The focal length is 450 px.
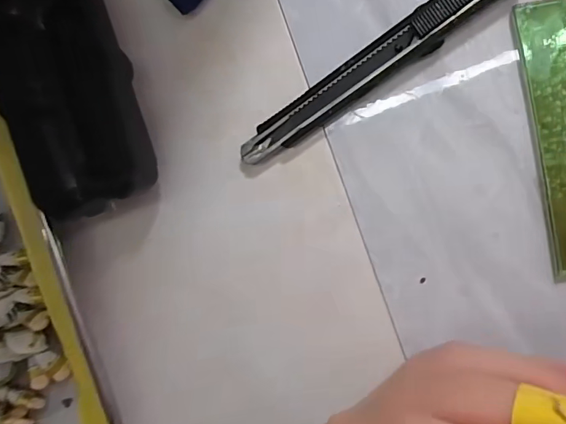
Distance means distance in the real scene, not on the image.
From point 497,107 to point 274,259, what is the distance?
0.115 meters

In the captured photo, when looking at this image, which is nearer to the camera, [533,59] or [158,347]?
[533,59]

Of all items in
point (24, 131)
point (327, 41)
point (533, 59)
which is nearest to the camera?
point (533, 59)

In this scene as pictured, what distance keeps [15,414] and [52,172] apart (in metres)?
0.120

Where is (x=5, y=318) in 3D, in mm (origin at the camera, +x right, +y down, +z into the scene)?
(-123, 46, 242)

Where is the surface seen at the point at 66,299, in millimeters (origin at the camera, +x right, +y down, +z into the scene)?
(-90, 36, 222)

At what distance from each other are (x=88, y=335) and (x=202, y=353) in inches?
1.97

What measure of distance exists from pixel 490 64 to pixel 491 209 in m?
0.059

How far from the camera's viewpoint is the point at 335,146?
0.191 meters

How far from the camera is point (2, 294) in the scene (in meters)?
0.244

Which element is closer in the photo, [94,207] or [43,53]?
[94,207]

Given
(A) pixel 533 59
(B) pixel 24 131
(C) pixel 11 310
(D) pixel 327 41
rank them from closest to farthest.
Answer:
(A) pixel 533 59
(D) pixel 327 41
(B) pixel 24 131
(C) pixel 11 310

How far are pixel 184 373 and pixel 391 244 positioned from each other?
4.55 inches

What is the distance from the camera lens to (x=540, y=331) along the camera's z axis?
17.1cm

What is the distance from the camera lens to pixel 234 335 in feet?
0.720

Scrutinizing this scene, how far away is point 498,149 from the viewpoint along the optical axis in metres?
0.167

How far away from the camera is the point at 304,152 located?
0.196 m

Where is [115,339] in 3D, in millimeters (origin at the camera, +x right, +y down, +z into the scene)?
(-73, 56, 232)

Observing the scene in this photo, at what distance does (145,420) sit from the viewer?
24.4 centimetres

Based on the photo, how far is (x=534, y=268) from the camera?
168 mm

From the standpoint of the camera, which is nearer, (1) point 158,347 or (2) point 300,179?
(2) point 300,179

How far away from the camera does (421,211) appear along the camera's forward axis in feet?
0.592
